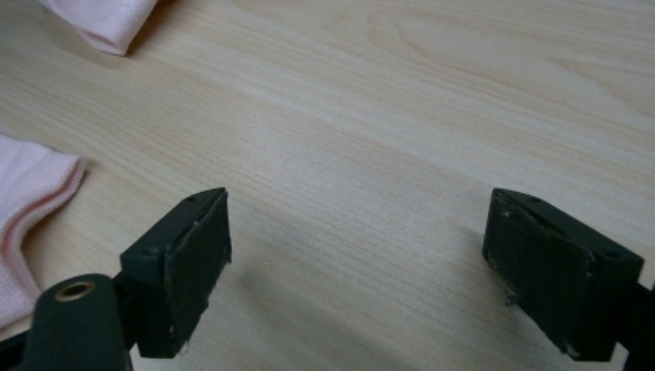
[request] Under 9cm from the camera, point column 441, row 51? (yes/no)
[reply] No
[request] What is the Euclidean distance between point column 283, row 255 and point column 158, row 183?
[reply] Around 5.9cm
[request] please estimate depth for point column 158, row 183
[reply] Around 12.8cm
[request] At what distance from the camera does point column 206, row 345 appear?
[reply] Around 9.8cm
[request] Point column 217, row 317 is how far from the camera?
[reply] Around 10.2cm
